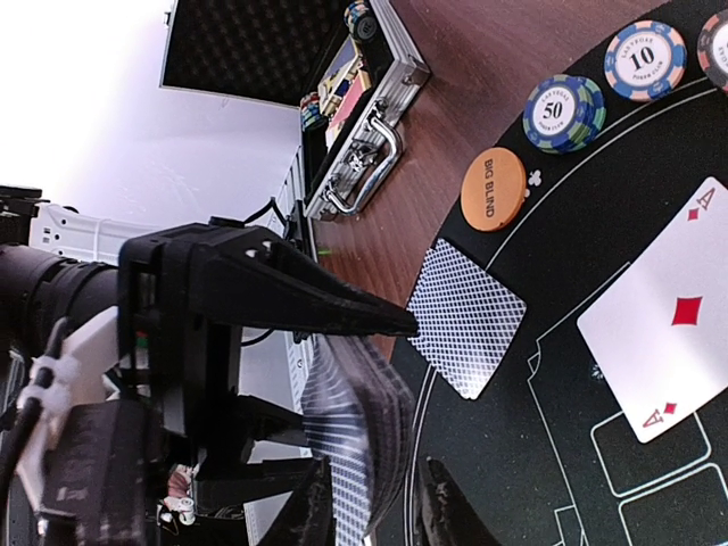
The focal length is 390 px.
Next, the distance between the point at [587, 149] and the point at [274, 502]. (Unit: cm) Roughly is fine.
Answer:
58 centimetres
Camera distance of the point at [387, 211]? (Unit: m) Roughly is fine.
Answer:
0.32 metres
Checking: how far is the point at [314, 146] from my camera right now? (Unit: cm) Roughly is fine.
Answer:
46 centimetres
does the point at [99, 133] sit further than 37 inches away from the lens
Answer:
nope
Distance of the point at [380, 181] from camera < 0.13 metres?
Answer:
nope
